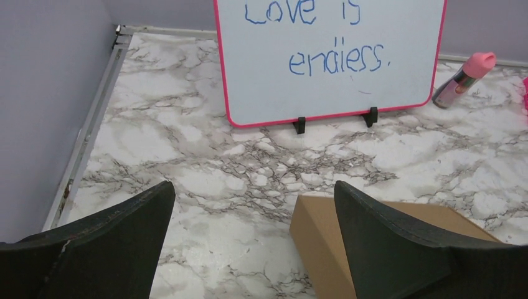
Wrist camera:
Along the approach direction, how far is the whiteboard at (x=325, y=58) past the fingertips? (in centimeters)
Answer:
approximately 35.0 cm
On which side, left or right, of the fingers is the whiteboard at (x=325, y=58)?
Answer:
right
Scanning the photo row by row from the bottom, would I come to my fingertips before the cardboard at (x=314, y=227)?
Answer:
no
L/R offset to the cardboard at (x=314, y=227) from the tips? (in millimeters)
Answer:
right 65 mm
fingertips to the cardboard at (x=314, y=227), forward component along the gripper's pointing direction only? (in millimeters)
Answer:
approximately 58 mm
